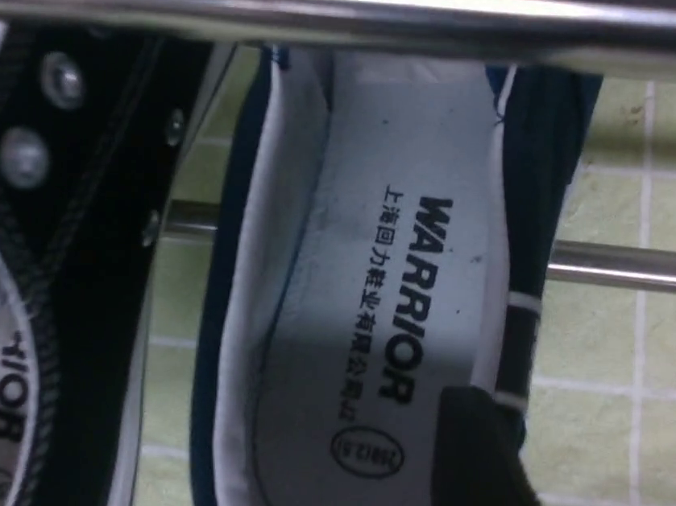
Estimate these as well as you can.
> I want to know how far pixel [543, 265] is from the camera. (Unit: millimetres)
about 144 millimetres
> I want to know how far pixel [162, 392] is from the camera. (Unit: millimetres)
about 271 millimetres
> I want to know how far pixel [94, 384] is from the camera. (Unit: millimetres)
about 149 millimetres
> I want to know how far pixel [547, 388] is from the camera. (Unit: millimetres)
about 262 millimetres
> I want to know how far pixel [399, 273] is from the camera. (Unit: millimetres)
about 170 millimetres
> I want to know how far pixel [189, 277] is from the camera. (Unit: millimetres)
about 278 millimetres
